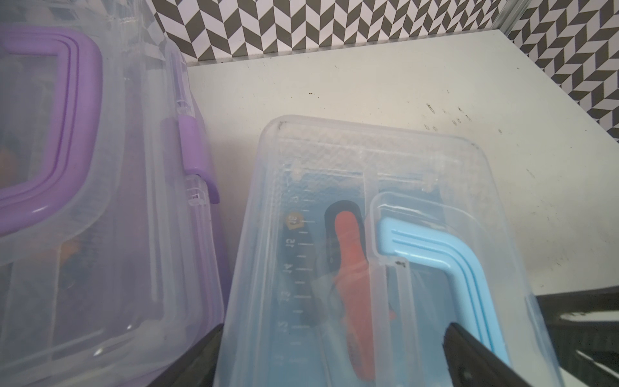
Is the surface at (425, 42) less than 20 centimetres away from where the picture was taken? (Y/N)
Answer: N.
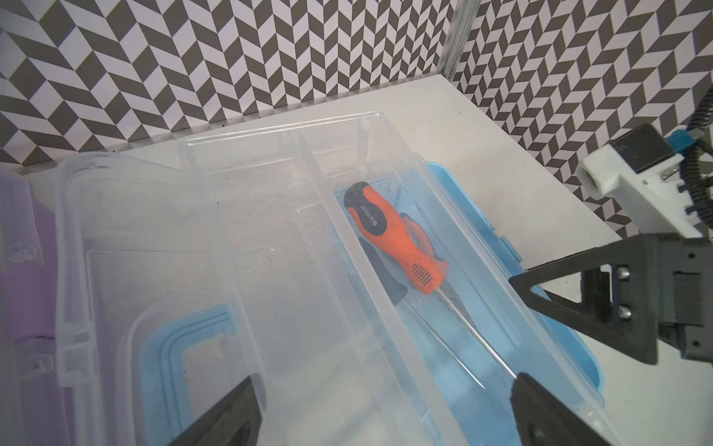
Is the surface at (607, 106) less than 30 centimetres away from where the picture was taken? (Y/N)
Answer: N.
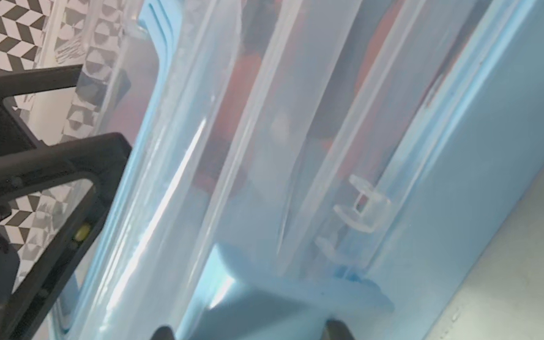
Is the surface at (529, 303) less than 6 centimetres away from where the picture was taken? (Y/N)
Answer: N.
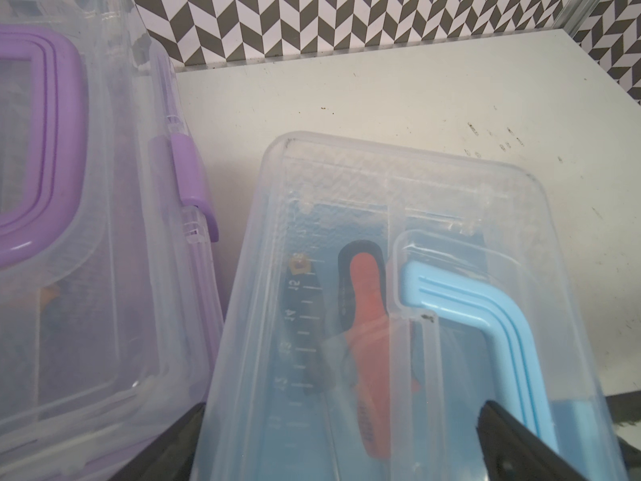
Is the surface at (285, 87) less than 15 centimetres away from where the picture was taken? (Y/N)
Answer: N.
